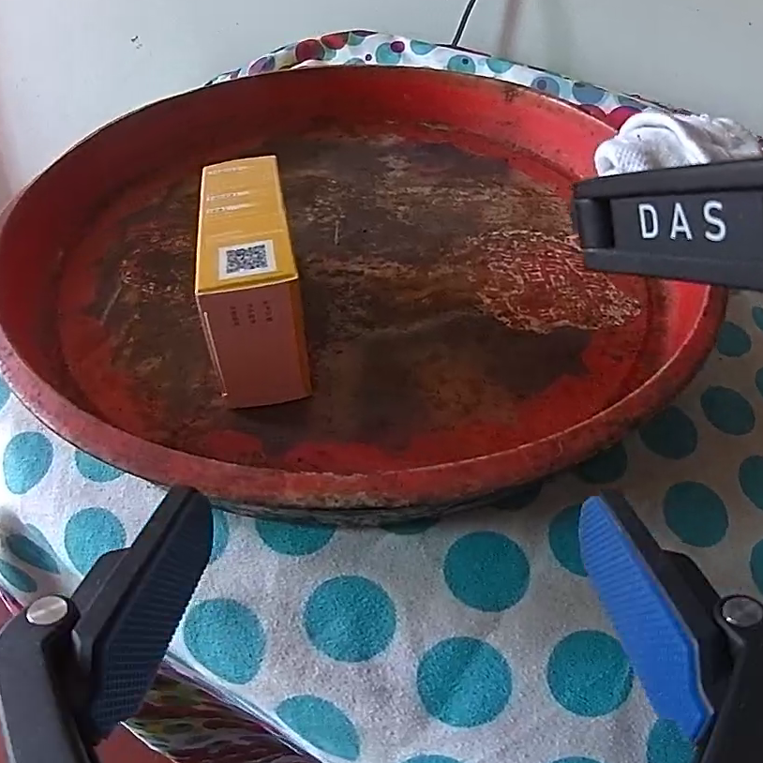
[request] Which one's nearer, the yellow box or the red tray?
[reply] The yellow box
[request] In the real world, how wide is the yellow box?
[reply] 3.0 cm
